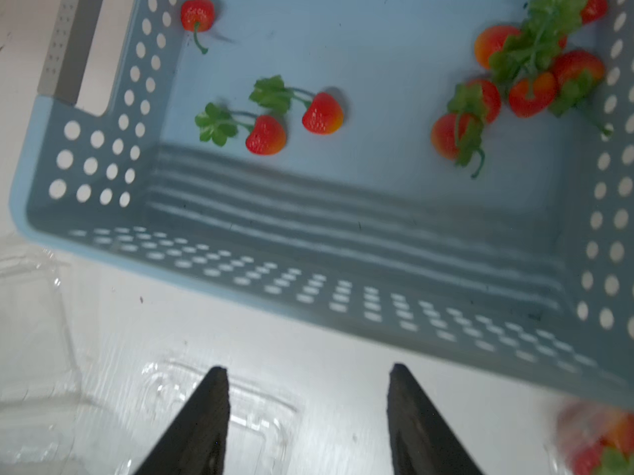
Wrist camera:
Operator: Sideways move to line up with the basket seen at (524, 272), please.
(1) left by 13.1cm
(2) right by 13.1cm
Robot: 2
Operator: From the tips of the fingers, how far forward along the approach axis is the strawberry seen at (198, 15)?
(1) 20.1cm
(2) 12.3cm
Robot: 1
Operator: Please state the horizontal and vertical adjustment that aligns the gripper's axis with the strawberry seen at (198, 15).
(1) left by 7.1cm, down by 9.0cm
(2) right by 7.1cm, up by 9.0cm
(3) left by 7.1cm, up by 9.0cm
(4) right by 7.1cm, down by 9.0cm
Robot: 3
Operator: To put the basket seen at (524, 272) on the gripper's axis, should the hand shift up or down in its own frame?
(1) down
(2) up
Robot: 1
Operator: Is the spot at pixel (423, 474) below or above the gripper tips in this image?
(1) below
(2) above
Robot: 1
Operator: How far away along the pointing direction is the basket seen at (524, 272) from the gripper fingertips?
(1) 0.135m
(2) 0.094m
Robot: 2
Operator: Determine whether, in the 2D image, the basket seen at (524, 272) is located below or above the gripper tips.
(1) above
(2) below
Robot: 1
